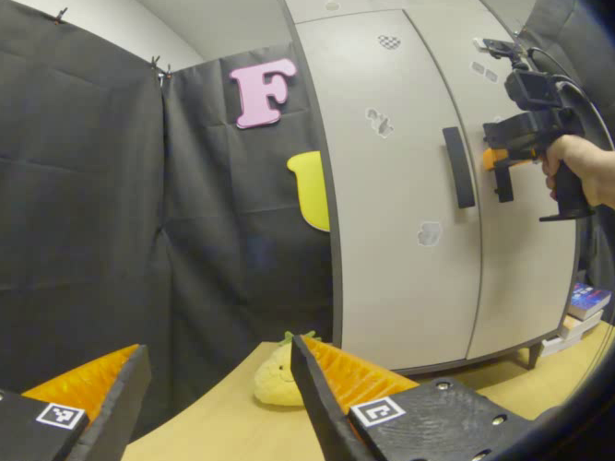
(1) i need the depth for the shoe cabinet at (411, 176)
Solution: That's 49.9 cm.
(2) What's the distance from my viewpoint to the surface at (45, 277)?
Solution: It's about 56.8 cm away.
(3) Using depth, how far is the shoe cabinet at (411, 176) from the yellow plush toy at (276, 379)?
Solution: Straight line: 56.5 cm.
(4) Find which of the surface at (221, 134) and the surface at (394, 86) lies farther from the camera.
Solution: The surface at (221, 134) sits farther back.
